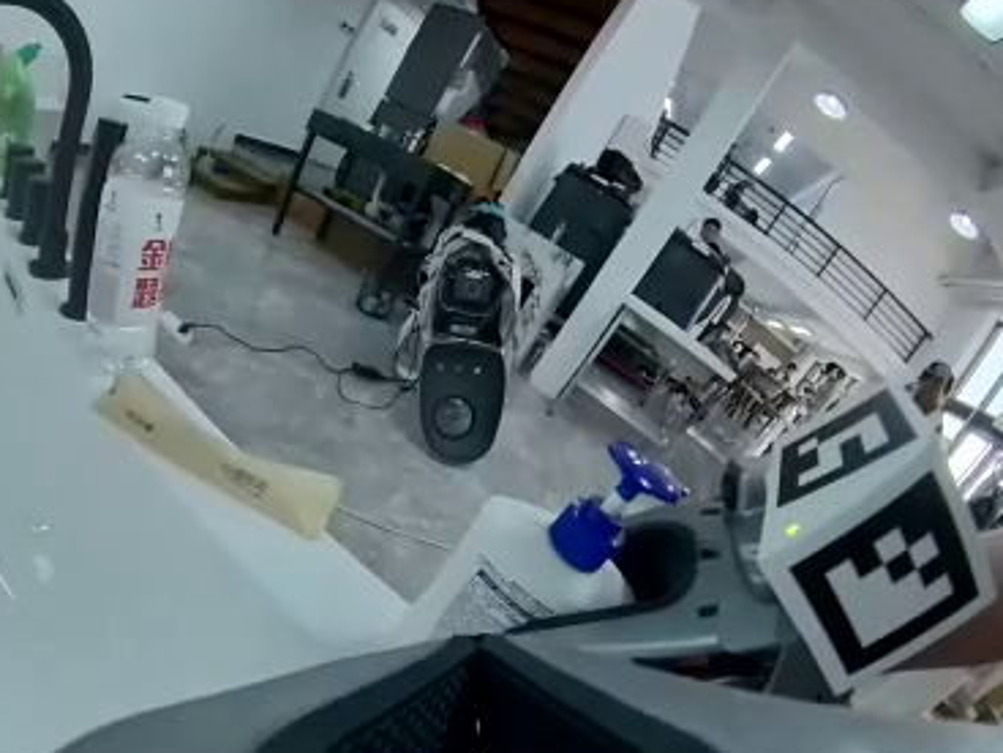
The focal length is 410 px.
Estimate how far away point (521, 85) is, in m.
3.33
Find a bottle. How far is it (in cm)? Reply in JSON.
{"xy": [524, 566], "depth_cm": 18.0}
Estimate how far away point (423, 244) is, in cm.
245.0
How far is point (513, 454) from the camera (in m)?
1.80
